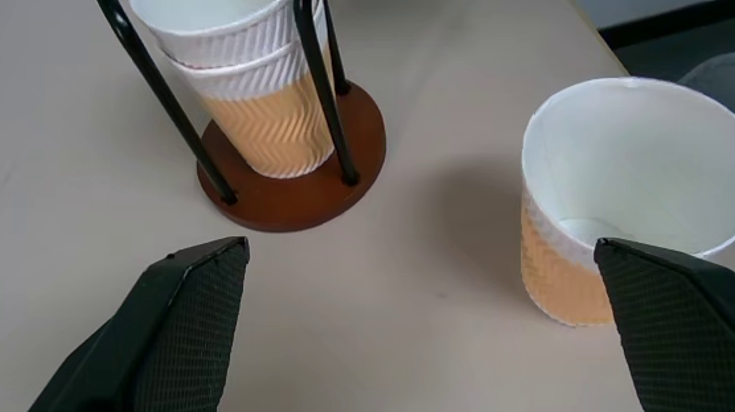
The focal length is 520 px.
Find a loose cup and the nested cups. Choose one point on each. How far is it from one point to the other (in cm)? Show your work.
Loose cup: at (637, 197), depth ≈ 20.5 cm
Nested cups: at (235, 37), depth ≈ 18.5 cm
Offset across the image ≈ 16.4 cm
Depth offset = 20.5 - 18.5 = 2.0 cm
Straight-line distance = √(offset across the image² + depth offset²) = √(16.4² + 2.0²) = 16.5 cm
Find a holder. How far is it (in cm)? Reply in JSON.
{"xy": [288, 206], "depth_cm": 26.7}
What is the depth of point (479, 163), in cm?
27.2
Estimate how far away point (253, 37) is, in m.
0.187
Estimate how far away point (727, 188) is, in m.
0.164
